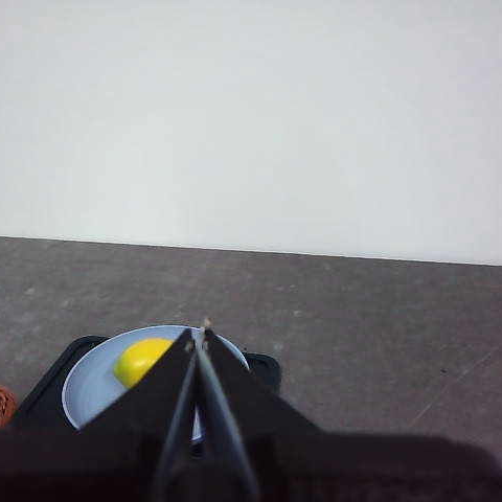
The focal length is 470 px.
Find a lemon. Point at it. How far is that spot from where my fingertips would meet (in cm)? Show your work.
Where the fingertips would meet: at (201, 362), depth ≈ 12.3 cm
Lemon: at (141, 355), depth ≈ 48.7 cm
Forward = object depth - fingertip depth = 48.7 - 12.3 = 36.4 cm
Right of the fingertips ≈ -5.9 cm
Down from the fingertips ≈ 8.0 cm
Distance = sqrt(forward^2 + right^2 + down^2) = sqrt(36.4^2 + (-5.9)^2 + 8.0^2) = 37.7 cm
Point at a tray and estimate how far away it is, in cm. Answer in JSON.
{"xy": [39, 412], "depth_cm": 50.3}
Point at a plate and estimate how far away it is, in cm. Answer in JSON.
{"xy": [92, 387], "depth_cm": 51.7}
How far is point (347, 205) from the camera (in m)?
0.768
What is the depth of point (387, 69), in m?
0.675
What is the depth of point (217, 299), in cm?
69.5
